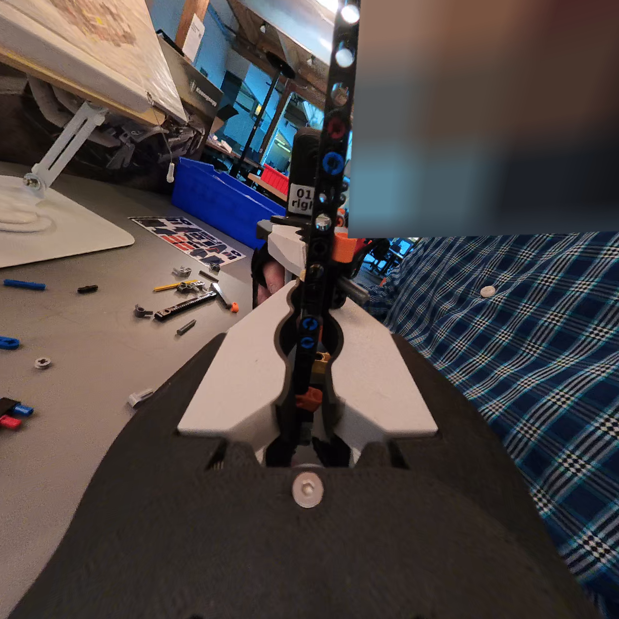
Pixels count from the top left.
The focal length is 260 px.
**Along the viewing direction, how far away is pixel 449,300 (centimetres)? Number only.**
23.7

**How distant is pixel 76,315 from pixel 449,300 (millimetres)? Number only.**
331

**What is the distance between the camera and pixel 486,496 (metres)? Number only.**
0.052

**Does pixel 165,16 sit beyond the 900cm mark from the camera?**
no

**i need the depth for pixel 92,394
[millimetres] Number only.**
180

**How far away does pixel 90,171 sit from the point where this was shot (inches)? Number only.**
18.5

